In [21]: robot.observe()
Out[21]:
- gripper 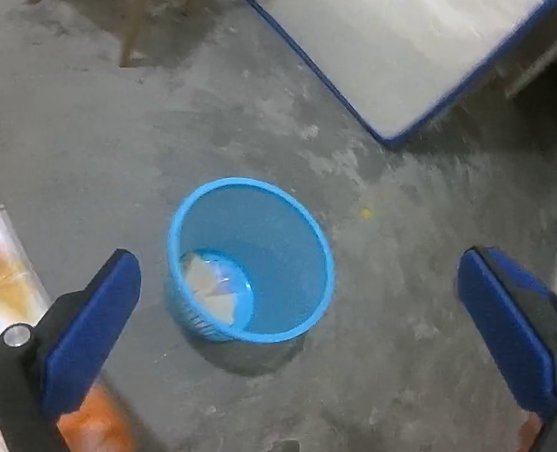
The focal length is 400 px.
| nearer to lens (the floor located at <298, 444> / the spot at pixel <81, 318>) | The spot at pixel <81, 318>. |
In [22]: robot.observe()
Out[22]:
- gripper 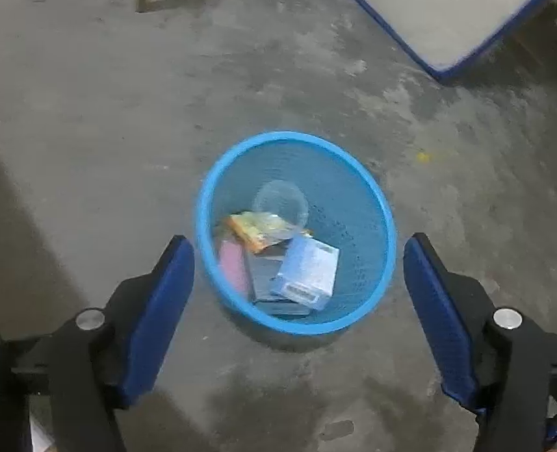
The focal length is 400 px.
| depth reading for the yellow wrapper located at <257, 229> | 613 mm. |
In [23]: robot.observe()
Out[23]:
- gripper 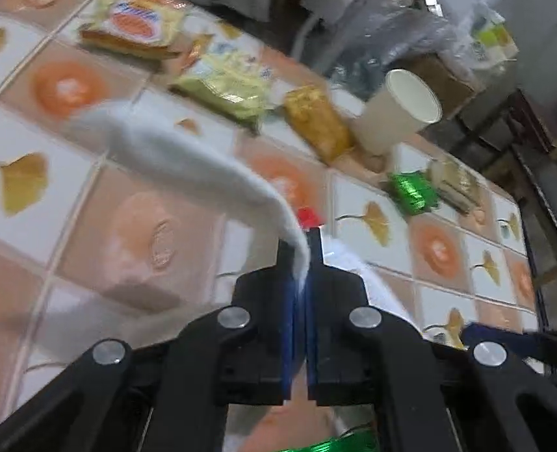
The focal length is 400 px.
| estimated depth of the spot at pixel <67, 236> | 230 mm. |
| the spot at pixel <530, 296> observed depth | 488 mm. |
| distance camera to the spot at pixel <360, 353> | 80 mm. |
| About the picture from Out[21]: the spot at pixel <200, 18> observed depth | 1064 mm. |
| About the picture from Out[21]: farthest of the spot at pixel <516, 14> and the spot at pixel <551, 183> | The spot at pixel <551, 183>. |
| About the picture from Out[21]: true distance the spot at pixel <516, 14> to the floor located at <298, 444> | 1105 mm. |
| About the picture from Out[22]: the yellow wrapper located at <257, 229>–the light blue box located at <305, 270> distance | 118 mm. |
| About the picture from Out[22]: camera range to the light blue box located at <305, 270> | 533 mm. |
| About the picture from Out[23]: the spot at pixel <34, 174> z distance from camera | 233 mm. |
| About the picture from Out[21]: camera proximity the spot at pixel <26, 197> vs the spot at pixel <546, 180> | The spot at pixel <26, 197>. |
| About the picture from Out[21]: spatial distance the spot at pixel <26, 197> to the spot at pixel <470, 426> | 1133 mm. |
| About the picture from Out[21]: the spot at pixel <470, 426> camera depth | 868 mm. |
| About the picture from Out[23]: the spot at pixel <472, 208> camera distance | 485 mm. |
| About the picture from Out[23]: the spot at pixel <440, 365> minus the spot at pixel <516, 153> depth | -878 mm. |
